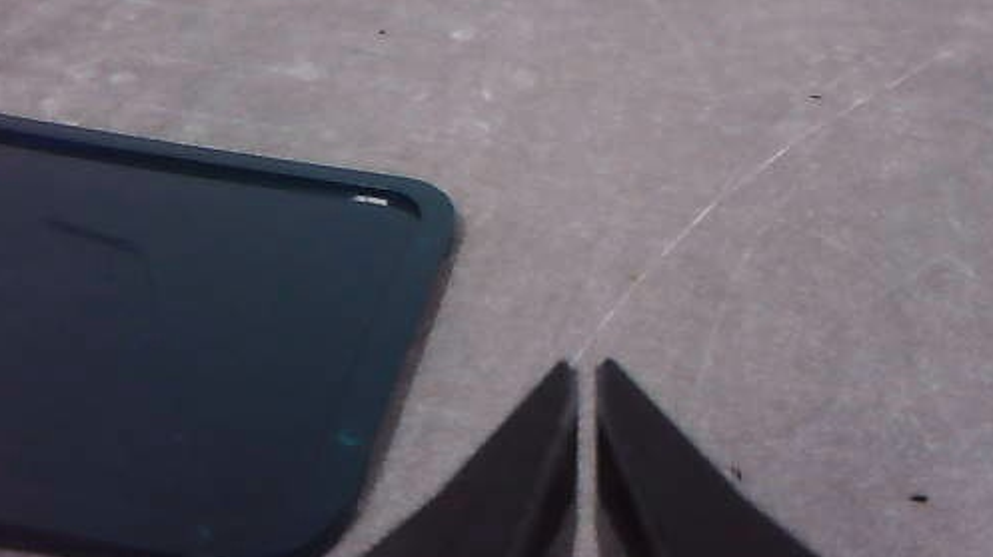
Checking alignment with the black tray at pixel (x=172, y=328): does the arm go left or right? left
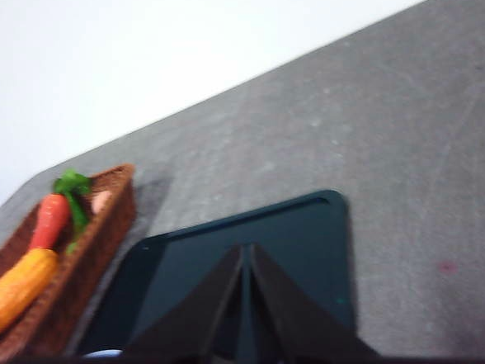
Checking alignment with the black tray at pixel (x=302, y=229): does the arm go left or right? right
